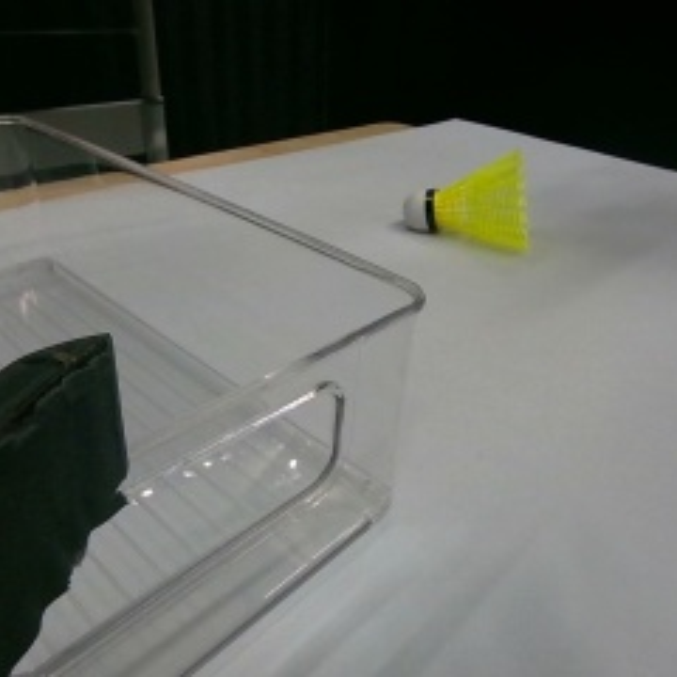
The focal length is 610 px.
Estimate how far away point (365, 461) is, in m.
0.18
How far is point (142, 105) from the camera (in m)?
1.87
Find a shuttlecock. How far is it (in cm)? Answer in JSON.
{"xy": [480, 201], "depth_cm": 39.2}
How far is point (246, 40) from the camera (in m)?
1.89
